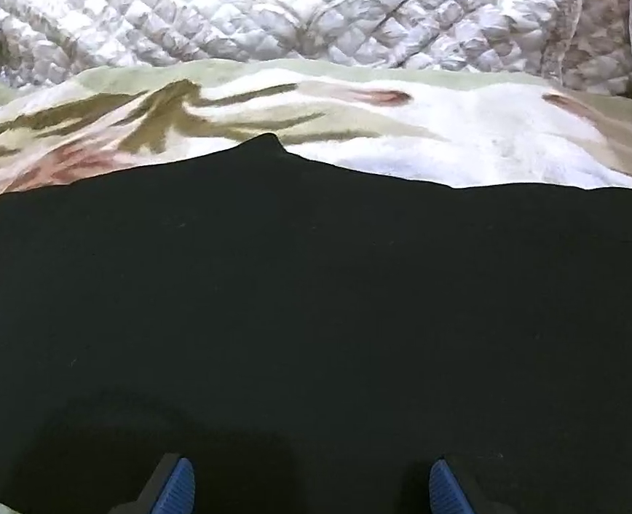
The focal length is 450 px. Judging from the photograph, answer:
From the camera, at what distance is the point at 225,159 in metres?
0.26

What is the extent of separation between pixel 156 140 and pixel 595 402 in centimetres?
35.0

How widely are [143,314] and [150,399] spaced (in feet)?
0.13

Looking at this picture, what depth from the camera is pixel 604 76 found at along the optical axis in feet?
1.41

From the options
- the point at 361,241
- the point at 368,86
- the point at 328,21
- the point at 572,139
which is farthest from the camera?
the point at 328,21

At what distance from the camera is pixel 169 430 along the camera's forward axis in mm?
129

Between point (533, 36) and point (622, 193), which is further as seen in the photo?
point (533, 36)

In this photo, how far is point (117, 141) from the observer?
1.118 ft

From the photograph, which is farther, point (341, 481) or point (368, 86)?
point (368, 86)

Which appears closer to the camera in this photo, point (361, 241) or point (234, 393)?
point (234, 393)

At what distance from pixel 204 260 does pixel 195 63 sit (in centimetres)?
35.8

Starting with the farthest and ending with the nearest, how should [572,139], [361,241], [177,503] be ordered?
[572,139], [361,241], [177,503]

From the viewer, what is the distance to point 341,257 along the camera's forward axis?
0.18m

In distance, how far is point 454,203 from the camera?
0.675 feet

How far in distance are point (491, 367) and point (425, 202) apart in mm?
96

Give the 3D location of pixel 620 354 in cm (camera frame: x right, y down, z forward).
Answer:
(10.7, 2.9, 12.8)

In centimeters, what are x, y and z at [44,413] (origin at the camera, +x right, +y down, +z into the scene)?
(-10.1, 5.3, 13.5)

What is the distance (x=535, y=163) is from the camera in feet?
0.86

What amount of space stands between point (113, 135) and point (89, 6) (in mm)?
293

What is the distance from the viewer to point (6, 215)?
0.794ft

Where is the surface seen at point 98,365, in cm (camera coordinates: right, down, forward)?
(-8.2, 3.8, 15.0)

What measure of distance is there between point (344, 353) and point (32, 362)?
126 mm

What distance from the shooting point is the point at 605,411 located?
11.5cm
